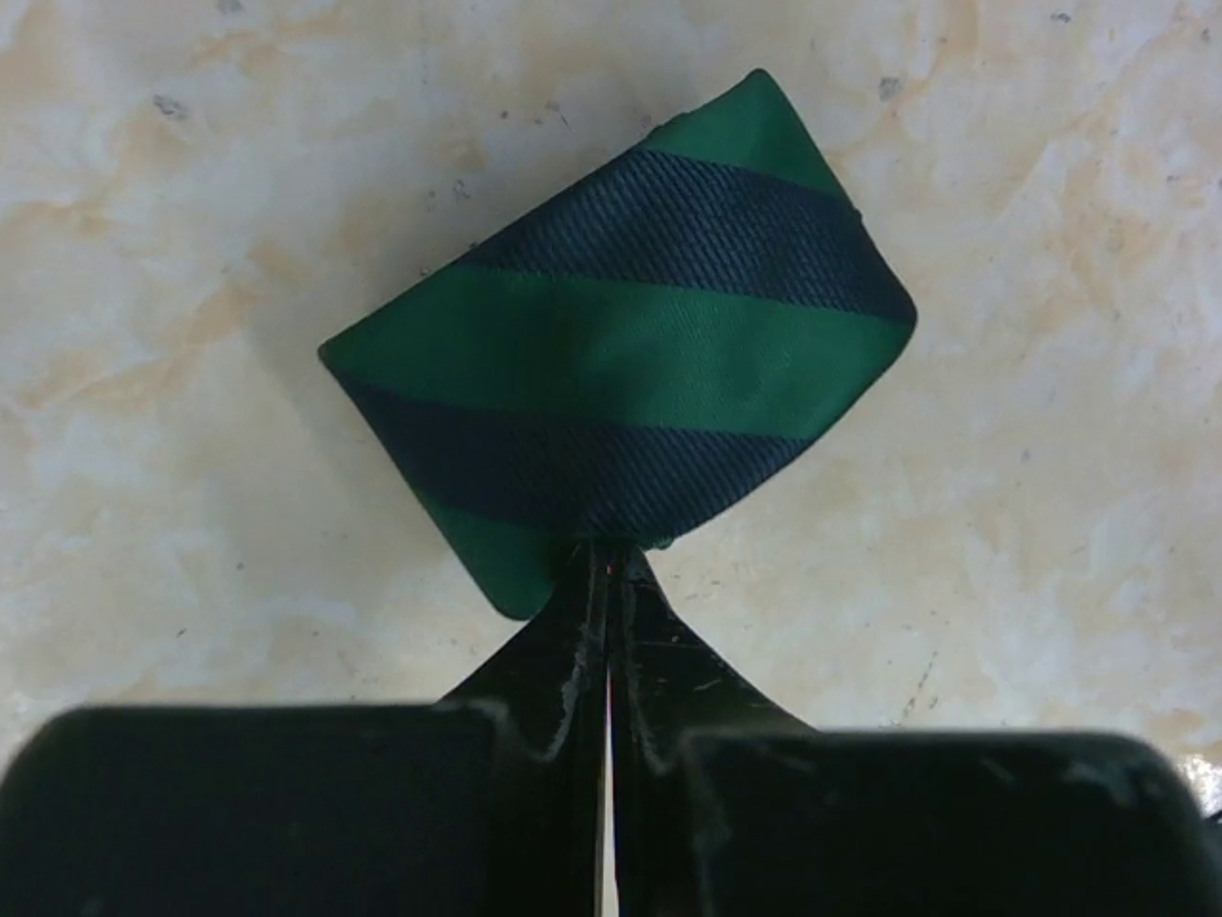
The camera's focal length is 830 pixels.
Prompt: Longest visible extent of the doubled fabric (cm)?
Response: 9.5 cm

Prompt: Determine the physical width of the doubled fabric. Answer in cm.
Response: 5.9 cm

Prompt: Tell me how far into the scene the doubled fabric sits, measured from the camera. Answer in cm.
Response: 13.5 cm

